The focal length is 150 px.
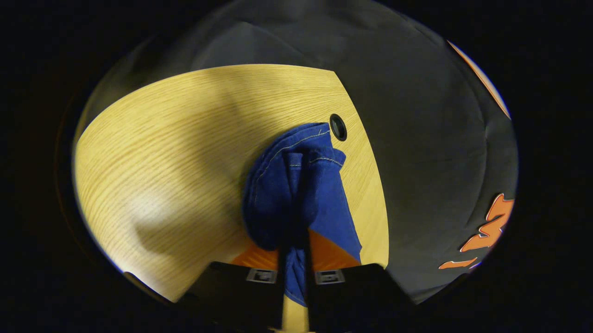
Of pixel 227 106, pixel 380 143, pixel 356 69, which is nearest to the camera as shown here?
pixel 227 106

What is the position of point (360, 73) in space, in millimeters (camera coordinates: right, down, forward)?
(155, -261, 259)

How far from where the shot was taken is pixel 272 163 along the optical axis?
0.14 m

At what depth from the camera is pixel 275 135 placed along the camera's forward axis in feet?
0.51

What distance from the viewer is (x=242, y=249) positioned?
0.10m

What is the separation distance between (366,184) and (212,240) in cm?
33.4

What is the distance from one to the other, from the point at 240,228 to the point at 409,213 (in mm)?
546

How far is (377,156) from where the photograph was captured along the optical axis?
38.2cm

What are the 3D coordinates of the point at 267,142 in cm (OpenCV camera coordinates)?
(-2.9, -3.1, 14.8)

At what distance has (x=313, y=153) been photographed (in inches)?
6.76

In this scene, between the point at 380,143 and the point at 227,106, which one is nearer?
the point at 227,106

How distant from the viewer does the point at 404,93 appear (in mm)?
220

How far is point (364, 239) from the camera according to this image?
30.1cm

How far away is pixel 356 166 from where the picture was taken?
0.955ft

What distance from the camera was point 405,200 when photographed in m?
0.38

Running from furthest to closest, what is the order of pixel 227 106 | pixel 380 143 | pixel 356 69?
pixel 380 143
pixel 356 69
pixel 227 106

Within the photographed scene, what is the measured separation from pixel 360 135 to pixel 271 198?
0.30m

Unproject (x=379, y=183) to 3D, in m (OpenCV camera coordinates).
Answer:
(0.260, 0.050, 0.407)

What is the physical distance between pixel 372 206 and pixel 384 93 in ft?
1.07

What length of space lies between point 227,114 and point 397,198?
52.1cm

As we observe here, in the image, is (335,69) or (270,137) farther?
(335,69)

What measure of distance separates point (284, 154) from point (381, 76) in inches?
12.34

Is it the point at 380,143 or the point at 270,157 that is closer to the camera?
the point at 270,157
